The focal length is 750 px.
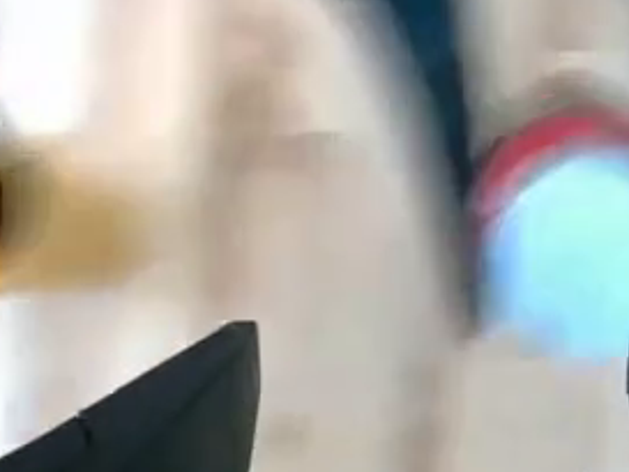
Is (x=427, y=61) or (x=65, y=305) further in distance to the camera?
(x=65, y=305)

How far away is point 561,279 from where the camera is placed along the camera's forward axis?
10.2 cm

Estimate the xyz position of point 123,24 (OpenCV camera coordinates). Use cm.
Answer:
(-10.7, -12.0, 43.1)

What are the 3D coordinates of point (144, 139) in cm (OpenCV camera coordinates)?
(-9.3, -5.3, 41.8)

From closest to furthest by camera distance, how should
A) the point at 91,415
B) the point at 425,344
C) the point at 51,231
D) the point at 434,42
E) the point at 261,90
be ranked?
the point at 91,415, the point at 434,42, the point at 51,231, the point at 425,344, the point at 261,90

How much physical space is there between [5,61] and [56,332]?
0.16 m

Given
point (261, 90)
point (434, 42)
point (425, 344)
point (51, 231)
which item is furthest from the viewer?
point (261, 90)

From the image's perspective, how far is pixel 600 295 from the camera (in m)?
0.10

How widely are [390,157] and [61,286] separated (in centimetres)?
17.3

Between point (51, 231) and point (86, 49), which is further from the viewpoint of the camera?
point (86, 49)

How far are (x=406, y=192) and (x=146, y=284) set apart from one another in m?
0.15

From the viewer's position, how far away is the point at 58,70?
1.434ft

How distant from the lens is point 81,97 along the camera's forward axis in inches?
16.96

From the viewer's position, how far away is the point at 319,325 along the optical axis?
1.248 feet

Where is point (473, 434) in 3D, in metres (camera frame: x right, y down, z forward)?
(0.077, 0.095, 0.355)

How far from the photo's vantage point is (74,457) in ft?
0.23

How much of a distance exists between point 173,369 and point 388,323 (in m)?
0.29

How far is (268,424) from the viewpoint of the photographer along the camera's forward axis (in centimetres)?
38.0

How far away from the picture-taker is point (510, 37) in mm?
376

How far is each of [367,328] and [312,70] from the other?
0.459ft

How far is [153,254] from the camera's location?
1.337 feet

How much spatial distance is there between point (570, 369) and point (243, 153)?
0.658 ft

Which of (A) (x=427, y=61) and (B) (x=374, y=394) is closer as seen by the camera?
(A) (x=427, y=61)
